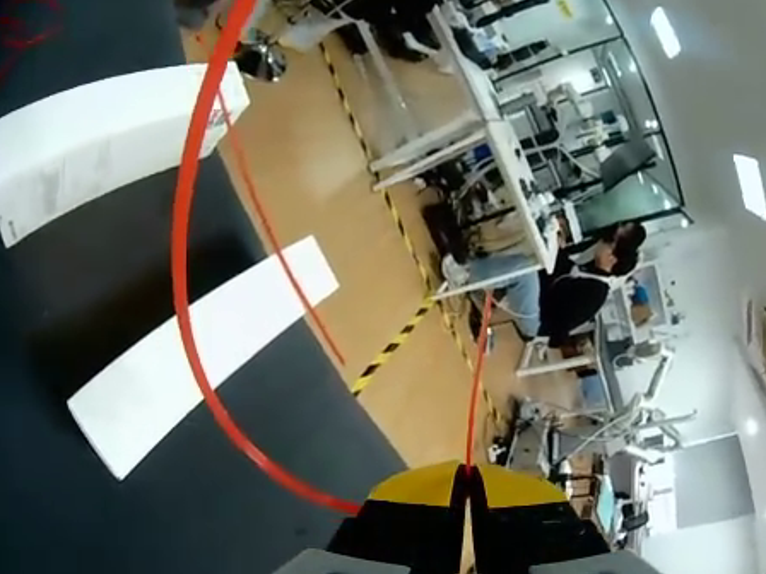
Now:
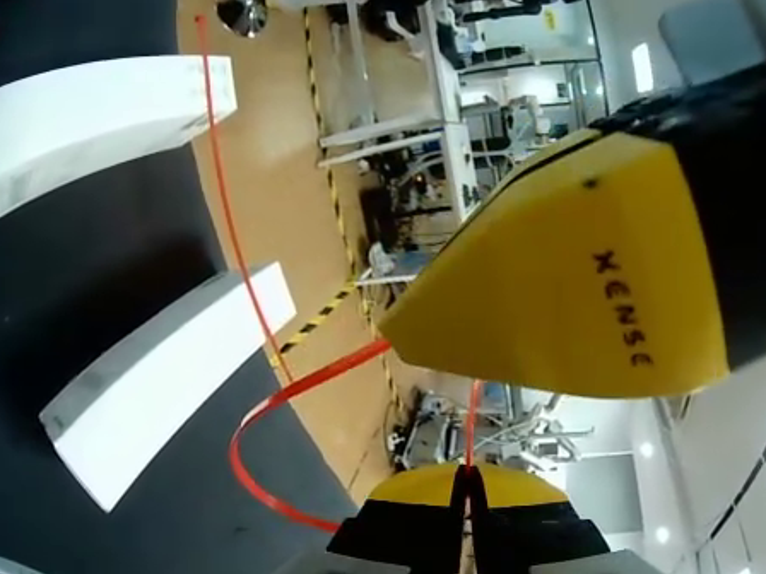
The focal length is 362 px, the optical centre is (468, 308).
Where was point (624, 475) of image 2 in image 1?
[732, 457]
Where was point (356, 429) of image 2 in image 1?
[455, 444]
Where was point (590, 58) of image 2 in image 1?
[614, 37]
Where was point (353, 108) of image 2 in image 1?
[396, 131]
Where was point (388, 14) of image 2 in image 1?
[406, 35]
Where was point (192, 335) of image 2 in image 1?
[218, 304]
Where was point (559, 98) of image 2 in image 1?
[596, 83]
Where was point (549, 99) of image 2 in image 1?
[587, 87]
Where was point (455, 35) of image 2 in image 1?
[472, 35]
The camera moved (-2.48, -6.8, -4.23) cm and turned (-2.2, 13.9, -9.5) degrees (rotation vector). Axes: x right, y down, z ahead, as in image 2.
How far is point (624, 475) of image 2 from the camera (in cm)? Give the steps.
In image 1: (732, 457)
Lens distortion: too large to triangulate
Depth by eye ~ 503.1 cm
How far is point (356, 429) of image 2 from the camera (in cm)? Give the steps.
In image 1: (455, 444)
Lens distortion: too large to triangulate
Depth by eye ~ 197.0 cm
